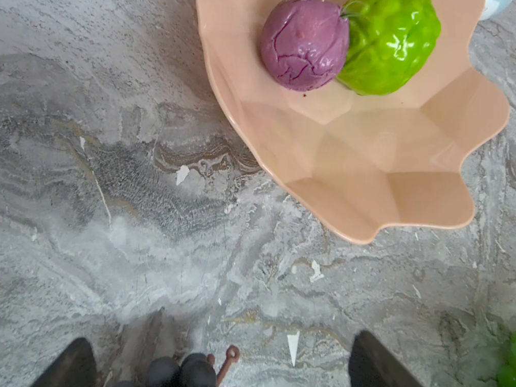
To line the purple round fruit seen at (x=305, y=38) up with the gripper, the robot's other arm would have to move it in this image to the left.
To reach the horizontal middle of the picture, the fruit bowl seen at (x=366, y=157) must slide left.
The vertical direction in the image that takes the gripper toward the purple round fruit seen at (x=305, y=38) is up.
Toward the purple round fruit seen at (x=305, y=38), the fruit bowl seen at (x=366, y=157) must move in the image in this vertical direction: up.
